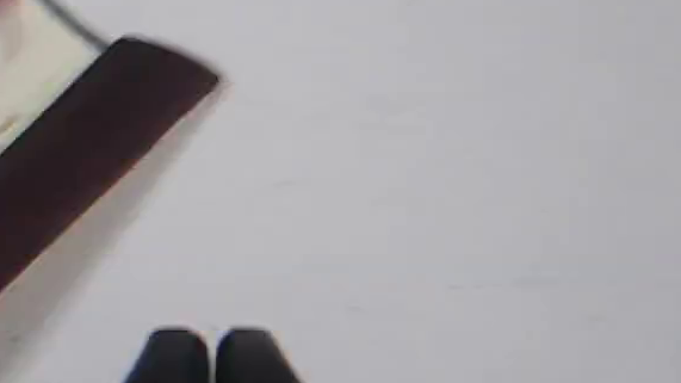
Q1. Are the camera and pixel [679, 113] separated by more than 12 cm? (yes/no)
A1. Yes.

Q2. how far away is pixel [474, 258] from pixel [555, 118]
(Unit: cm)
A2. Looks like 5.1 cm.

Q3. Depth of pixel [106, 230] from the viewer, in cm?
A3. I'd estimate 24.0 cm.

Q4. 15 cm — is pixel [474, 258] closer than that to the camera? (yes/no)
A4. No.

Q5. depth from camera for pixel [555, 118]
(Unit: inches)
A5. I'd estimate 10.5 in.

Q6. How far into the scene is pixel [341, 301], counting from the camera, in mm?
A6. Approximately 226 mm.

